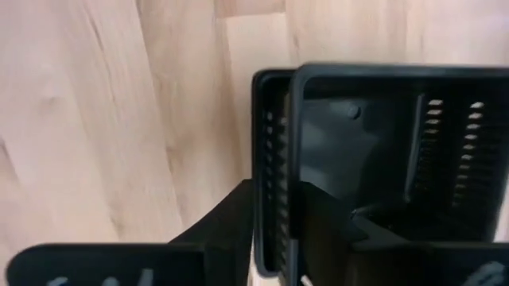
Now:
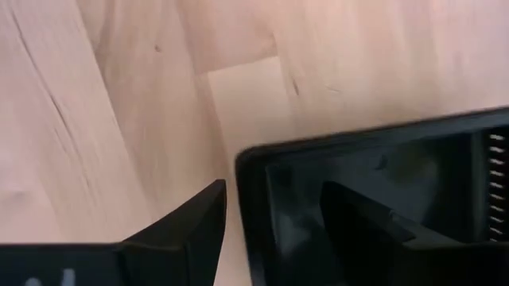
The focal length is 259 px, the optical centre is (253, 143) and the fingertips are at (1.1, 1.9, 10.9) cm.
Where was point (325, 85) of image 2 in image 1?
[319, 43]
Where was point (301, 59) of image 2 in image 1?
[303, 19]
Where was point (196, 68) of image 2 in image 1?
[217, 12]
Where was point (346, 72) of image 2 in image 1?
[336, 36]
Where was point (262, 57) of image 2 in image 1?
[272, 11]
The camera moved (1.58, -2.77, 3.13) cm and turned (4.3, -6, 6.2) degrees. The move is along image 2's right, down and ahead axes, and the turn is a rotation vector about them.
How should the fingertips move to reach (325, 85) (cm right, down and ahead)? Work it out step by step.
Match in image 1: (319, 43)
Lens distortion: small
Without the rotation = (319, 43) rotated by (-4.3, 6, -6.2) degrees = (336, 54)
Parallax in y = 54 - 85 = -31 px
Pixels from centre = 54 - 143 = -89 px
Depth = (focal length × move down - pixels from centre × move ahead) / parallax = (259 × (-2.77) - (-89) × 3.13) / (-31) = (-717.43 - (-278.57)) / (-31) = -438.86 / (-31) = 14.2 cm
Right of the camera = (x - centre x) × depth / focal length = (325 - 253) × 14.2 / 259 = 3.9 cm
Down from the camera = (y - centre y) × depth / focal length = (85 - 143) × 14.2 / 259 = -3.2 cm
From the fingertips = (right, down, depth) - fingertips = (3.9, -3.2, 14.2) - (1.1, 1.9, 10.9) = (2.8, -5.1, 3.3) cm
Would closing now pinch that exact spot? no
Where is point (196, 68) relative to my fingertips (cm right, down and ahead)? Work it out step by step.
Match in image 1: (217, 12)
Lens distortion: small
Without the rotation = (217, 12) rotated by (-4.3, 6, -6.2) degrees = (233, 40)
Parallax in x = 233 - 196 = 37 px
Pixels from centre = 233 - 253 = -20 px
Depth = (focal length × move right - pixels from centre × move ahead) / parallax = (259 × 1.58 - (-20) × 3.13) / 37 = (409.22 - (-62.6)) / 37 = 471.82 / 37 = 12.8 cm
Right of the camera = (x - centre x) × depth / focal length = (196 - 253) × 12.8 / 259 = -2.8 cm
Down from the camera = (y - centre y) × depth / focal length = (68 - 143) × 12.8 / 259 = -3.7 cm
From the fingertips = (right, down, depth) - fingertips = (-2.8, -3.7, 12.8) - (1.1, 1.9, 10.9) = (-3.9, -5.6, 1.9) cm
Would closing now pinch that exact spot? no
